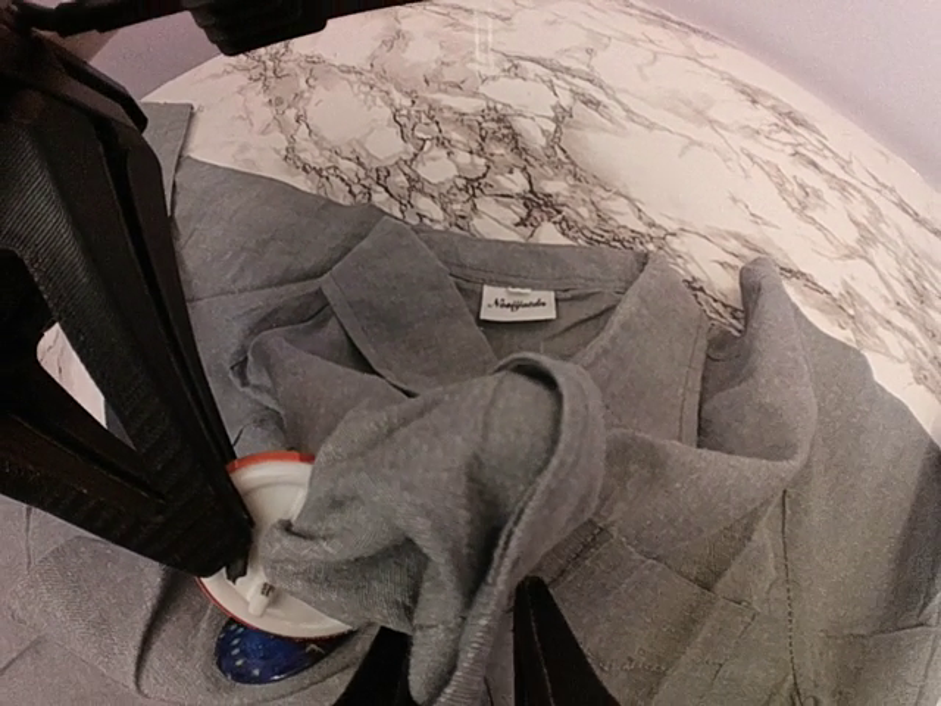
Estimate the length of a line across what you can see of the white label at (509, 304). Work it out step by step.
True size ≈ 3.3 cm
Edge pixels: (480, 303), (555, 308)
Size in pixels = sqrt((555 - 480)^2 + (308 - 303)^2) = 75 px
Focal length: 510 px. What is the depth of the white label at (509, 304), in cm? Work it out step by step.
Distance = focal length * true size / size in pixels = 510 * 3.3 / 75 = 22.4 cm
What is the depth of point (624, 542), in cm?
15.1
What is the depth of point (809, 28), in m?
0.32
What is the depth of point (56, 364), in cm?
22.5
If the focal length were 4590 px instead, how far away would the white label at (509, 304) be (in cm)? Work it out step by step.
Distance = focal length * true size / size in pixels = 4590 * 3.3 / 75 = 202.0 cm
